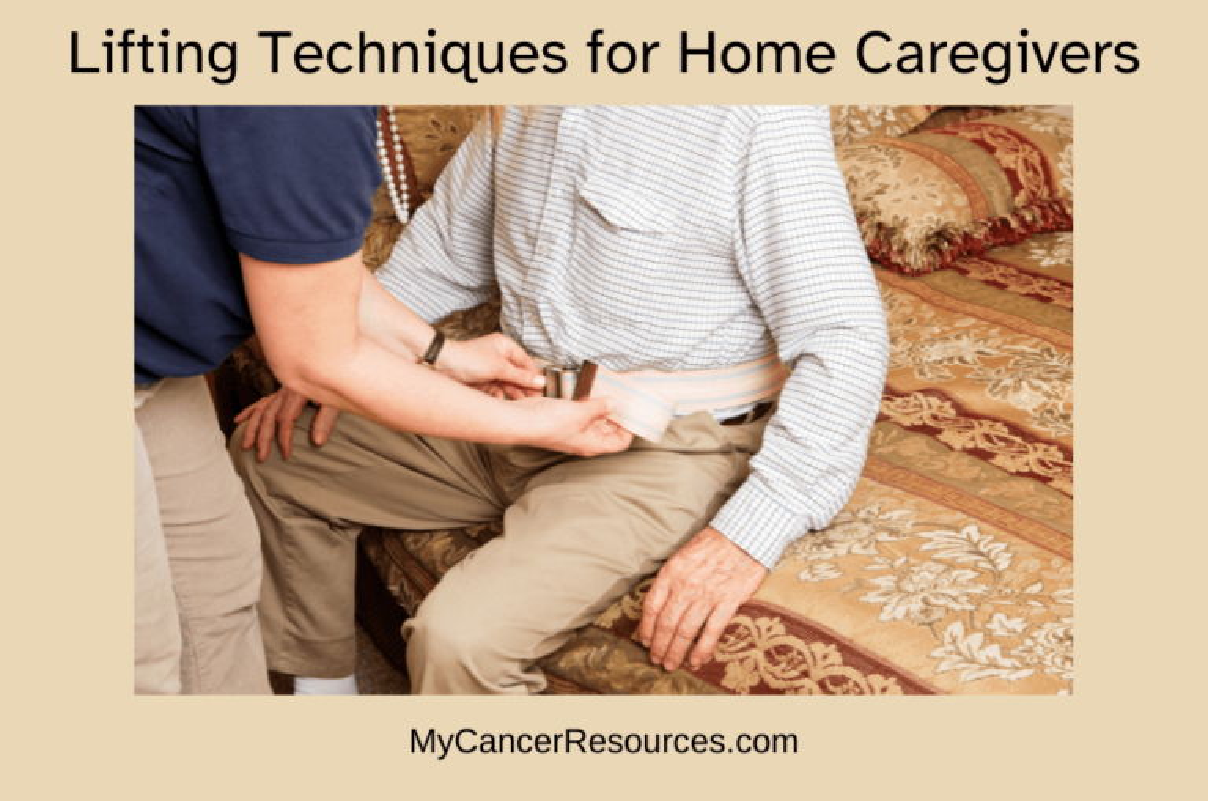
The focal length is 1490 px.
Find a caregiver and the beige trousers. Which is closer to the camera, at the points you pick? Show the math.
Caregiver: pixel (318, 339), depth ≈ 159.8 cm
Beige trousers: pixel (505, 575), depth ≈ 190.6 cm
Comparison: 159.8 < 190.6
Closer: caregiver
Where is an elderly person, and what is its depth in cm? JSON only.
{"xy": [672, 353], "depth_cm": 205.0}
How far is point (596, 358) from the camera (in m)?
2.09
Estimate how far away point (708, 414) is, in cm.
206.6
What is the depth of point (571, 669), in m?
1.94
